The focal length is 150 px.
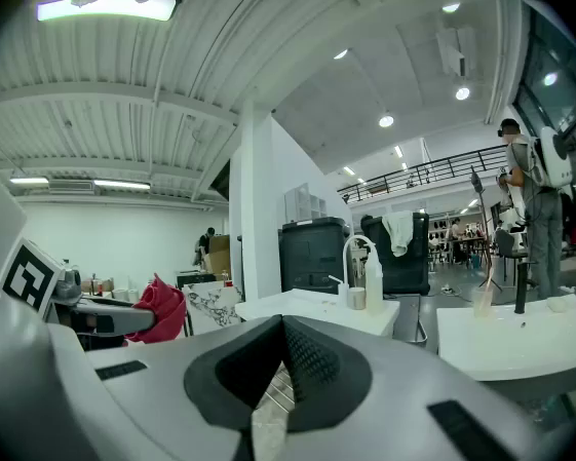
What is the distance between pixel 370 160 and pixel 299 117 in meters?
3.350

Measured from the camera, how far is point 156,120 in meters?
1.512

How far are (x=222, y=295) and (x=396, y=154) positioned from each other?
23.490 ft

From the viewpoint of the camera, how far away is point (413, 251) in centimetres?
98.1

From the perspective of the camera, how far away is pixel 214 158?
2363 millimetres

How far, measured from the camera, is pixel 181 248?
3724mm

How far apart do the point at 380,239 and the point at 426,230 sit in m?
0.356

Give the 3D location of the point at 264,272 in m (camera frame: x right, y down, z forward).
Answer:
(-0.189, 0.338, 1.210)

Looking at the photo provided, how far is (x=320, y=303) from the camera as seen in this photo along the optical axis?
0.845 meters

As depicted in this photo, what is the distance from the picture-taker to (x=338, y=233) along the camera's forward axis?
1.213 metres

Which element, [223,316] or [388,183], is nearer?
[223,316]

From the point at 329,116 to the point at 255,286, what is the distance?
5.789 metres

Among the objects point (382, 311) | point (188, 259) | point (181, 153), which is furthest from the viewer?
point (188, 259)

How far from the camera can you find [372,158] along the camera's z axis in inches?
226.69

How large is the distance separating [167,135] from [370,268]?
9.904 feet

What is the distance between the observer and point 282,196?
9.314 feet

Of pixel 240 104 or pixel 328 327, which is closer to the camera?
pixel 328 327

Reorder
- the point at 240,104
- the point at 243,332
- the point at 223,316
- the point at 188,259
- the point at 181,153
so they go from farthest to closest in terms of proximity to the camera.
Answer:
1. the point at 188,259
2. the point at 181,153
3. the point at 240,104
4. the point at 223,316
5. the point at 243,332

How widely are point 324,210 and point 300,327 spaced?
3411mm

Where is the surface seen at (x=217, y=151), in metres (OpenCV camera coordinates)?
(-1.142, -1.305, 2.265)

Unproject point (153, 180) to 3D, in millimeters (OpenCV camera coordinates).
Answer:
(-3049, -1195, 2796)

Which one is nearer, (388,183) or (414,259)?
(414,259)

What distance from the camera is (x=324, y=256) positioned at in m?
1.197
